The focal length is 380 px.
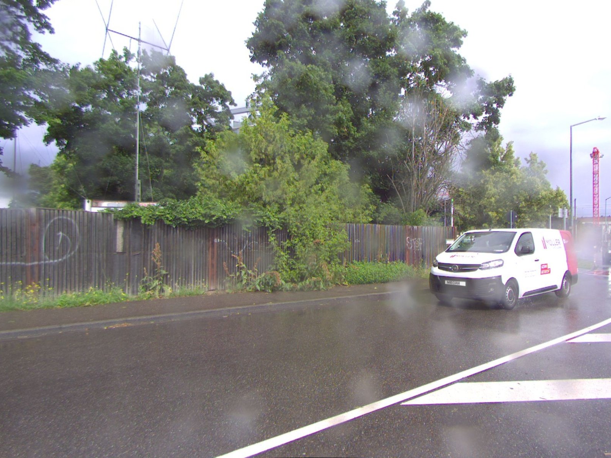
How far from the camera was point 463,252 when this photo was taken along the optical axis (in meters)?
9.55

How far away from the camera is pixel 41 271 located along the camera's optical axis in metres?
8.51

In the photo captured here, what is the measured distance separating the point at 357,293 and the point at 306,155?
6.55 metres

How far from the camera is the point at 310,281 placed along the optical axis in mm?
10893

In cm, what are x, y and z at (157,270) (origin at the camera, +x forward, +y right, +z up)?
(969, -375, -101)

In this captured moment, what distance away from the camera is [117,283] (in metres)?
9.27

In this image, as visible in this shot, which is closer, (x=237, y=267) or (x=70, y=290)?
(x=70, y=290)

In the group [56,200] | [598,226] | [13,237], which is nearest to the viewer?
[13,237]

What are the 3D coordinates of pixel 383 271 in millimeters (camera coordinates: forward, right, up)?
(13170, 2753, -1451)

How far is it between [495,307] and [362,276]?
4.76 meters

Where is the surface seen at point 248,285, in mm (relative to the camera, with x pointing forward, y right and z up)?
(10997, -1641, -1581)

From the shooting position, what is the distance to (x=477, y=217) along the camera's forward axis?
1633 inches

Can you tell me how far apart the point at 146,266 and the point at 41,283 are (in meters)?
2.17

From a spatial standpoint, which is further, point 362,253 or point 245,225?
point 362,253

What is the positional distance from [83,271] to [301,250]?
5.66 m

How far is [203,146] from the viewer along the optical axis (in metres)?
13.8

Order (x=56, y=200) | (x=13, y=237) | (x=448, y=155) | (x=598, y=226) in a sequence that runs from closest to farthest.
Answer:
(x=13, y=237)
(x=448, y=155)
(x=56, y=200)
(x=598, y=226)

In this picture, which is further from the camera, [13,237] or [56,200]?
[56,200]

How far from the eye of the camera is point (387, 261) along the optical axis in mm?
13989

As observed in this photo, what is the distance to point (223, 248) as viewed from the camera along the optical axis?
10804 mm

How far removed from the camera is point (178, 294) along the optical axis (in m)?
9.58

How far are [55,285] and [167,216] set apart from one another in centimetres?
280

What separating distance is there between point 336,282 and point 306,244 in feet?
5.63
